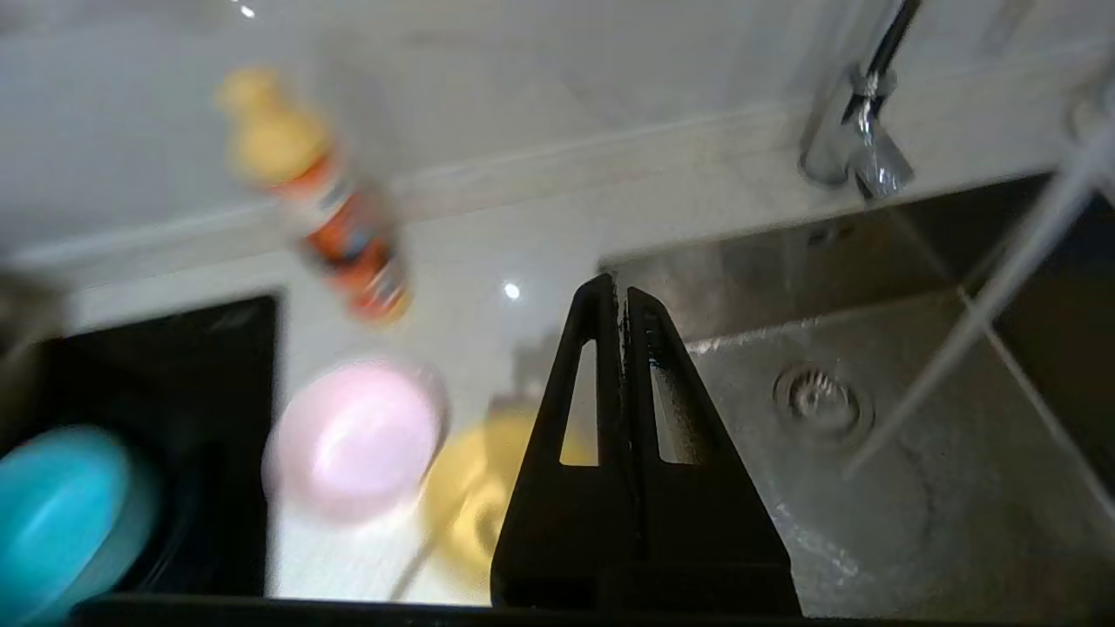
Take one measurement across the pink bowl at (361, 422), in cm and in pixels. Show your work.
Real span ≈ 12.4 cm
Edges: (322, 514), (387, 362)
Span in the image = sqrt((387 - 322)^2 + (514 - 362)^2) = 165 px
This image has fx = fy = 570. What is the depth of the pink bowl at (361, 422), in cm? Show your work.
Depth = focal length * real span / span in the image = 570 * 12.4 / 165 = 42.8 cm
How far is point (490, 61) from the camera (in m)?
0.478
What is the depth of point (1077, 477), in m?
0.639
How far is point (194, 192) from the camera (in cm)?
50.9
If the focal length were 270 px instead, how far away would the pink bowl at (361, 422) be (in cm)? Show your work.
Depth = focal length * real span / span in the image = 270 * 12.4 / 165 = 20.3 cm
